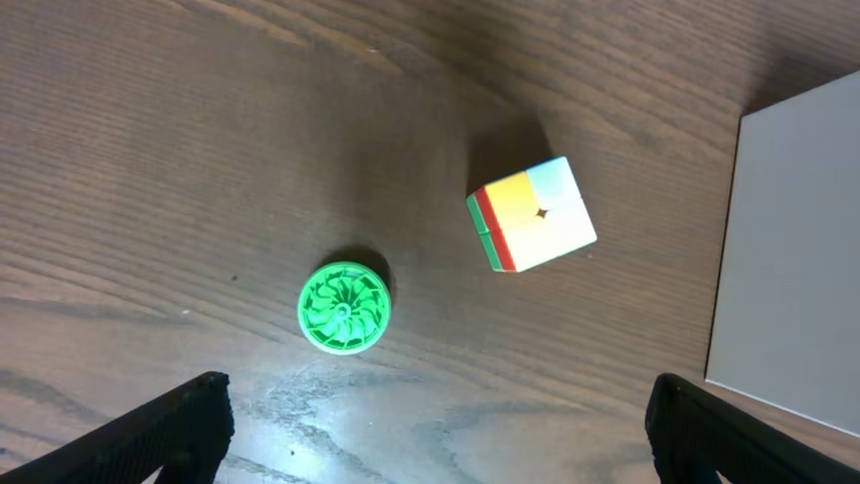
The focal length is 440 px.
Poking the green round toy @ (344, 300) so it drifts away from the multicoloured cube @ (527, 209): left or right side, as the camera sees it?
right
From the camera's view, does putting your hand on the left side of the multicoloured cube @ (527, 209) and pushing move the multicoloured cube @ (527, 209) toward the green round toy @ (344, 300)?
no
